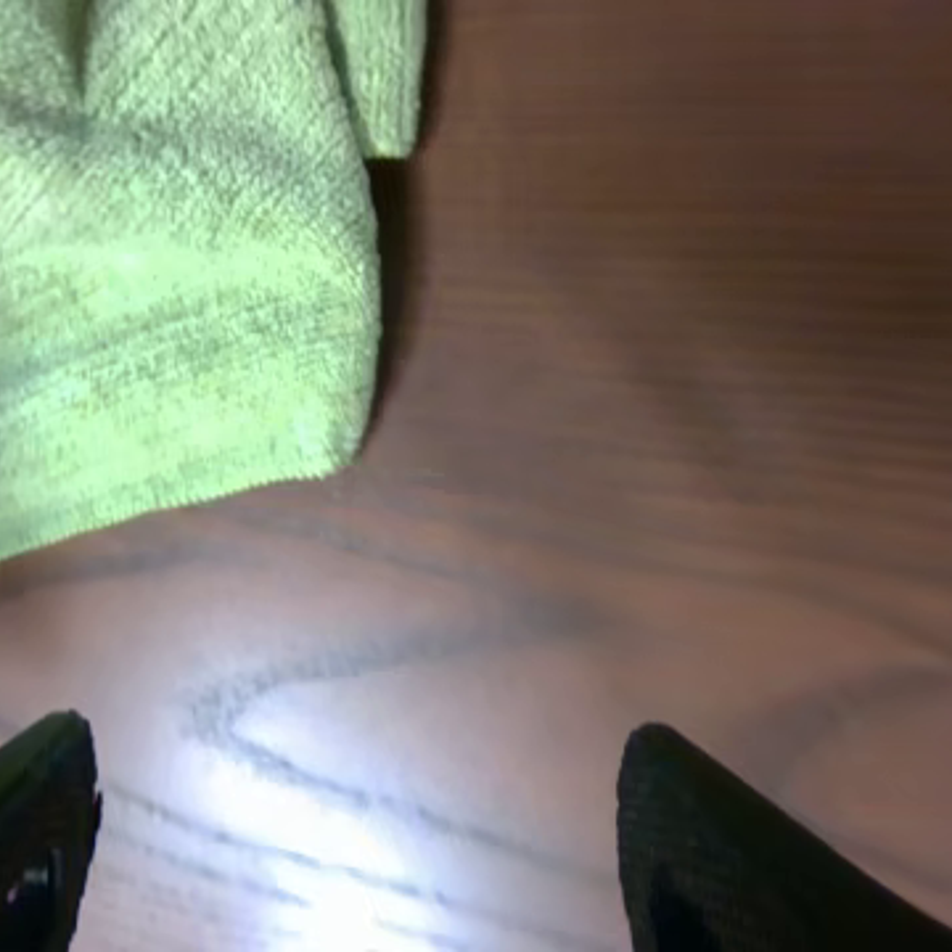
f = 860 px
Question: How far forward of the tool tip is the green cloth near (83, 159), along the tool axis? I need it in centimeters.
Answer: 14.2

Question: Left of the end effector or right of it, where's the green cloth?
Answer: left

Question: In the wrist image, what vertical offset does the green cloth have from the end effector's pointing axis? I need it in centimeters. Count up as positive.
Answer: 5.4

